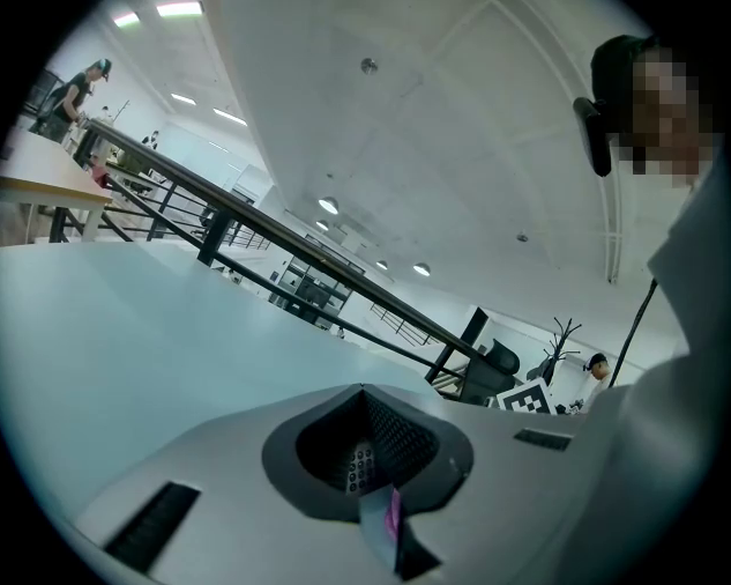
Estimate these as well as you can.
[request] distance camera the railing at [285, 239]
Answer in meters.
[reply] 0.64 m, roughly.
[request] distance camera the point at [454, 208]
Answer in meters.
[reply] 3.24 m, roughly.
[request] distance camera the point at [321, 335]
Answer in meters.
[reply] 0.62 m, roughly.
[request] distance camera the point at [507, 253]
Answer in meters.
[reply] 3.31 m, roughly.
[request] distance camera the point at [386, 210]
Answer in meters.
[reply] 4.48 m, roughly.
